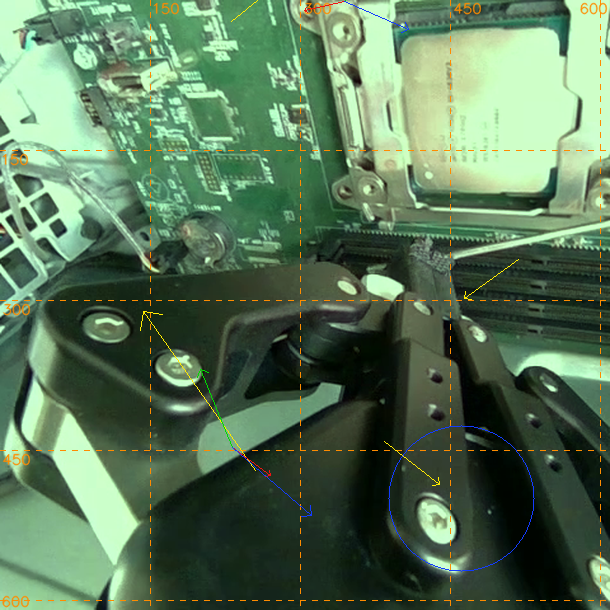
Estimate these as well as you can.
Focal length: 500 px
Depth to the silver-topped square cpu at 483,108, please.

It's 13.0 cm away.

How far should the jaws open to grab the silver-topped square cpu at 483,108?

Best guess: 4.4 cm.

